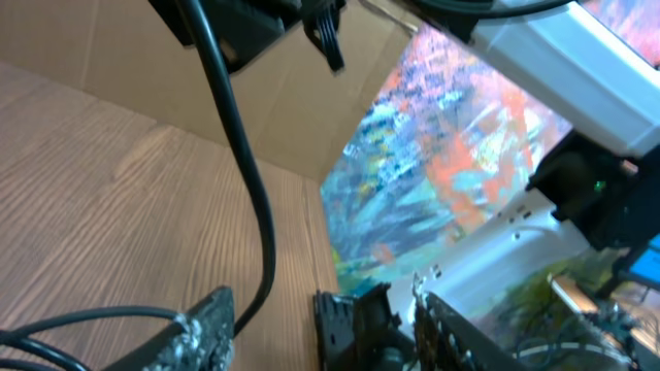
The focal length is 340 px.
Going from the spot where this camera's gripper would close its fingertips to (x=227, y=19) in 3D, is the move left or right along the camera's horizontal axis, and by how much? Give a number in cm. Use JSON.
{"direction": "left", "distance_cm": 4.6}

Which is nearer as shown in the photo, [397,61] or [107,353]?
[107,353]

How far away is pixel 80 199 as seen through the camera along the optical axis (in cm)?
49.2

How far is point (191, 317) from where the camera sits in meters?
0.071

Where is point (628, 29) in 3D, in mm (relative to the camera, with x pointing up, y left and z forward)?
(382, -725, 809)

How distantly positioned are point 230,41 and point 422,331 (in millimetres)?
146

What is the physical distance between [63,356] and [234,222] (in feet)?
1.048

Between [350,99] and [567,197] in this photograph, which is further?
[350,99]

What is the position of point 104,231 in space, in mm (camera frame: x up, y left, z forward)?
(-64, 320, 470)

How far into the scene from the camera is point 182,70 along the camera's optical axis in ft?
2.338

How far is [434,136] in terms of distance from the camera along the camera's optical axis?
2.970 ft

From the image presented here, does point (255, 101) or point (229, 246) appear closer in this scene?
point (229, 246)

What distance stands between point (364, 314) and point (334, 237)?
66.2cm

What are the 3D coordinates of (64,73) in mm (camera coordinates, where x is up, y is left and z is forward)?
(233, 552, 686)

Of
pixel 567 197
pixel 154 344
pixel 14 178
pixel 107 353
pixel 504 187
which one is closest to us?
pixel 154 344

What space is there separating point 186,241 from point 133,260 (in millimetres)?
84

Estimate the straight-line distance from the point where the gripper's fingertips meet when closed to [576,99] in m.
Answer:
0.257

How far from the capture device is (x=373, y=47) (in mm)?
745

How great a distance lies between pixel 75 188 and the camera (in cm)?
50.5

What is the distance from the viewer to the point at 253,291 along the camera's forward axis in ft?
1.693

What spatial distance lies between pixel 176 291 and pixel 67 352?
13.2 centimetres

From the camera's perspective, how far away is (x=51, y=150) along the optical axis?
0.538 metres

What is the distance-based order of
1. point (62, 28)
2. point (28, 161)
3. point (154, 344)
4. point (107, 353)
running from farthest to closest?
point (62, 28)
point (28, 161)
point (107, 353)
point (154, 344)

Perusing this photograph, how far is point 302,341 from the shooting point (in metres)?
0.489

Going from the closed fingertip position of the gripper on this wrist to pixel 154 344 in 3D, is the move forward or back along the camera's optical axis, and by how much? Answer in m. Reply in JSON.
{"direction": "back", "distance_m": 0.034}

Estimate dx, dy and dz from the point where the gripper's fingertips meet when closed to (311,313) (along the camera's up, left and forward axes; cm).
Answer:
(-17.2, 3.0, 44.4)

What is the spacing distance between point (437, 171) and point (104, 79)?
851 mm
